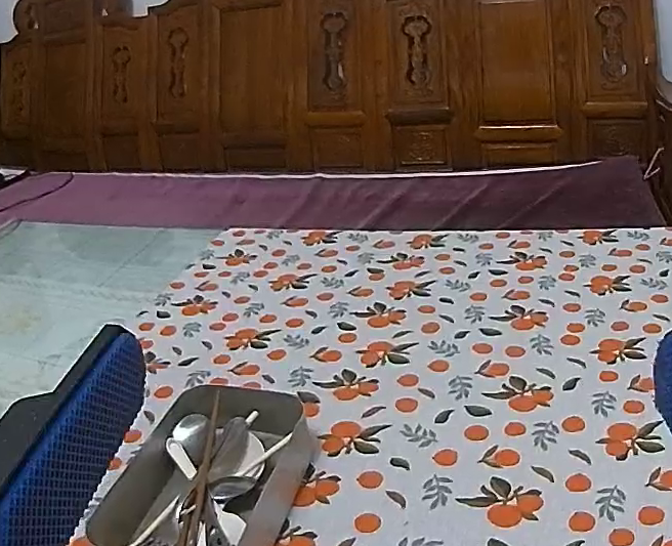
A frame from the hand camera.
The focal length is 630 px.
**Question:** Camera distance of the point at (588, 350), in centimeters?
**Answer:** Maybe 61.9 cm.

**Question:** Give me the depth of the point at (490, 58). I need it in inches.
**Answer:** Close to 56.2 in.

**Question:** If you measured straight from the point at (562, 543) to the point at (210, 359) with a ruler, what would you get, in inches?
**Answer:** Roughly 17.0 in.

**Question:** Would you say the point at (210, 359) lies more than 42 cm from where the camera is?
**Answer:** Yes

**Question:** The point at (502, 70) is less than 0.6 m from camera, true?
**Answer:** No

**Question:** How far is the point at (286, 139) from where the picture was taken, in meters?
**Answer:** That's 1.646 m.

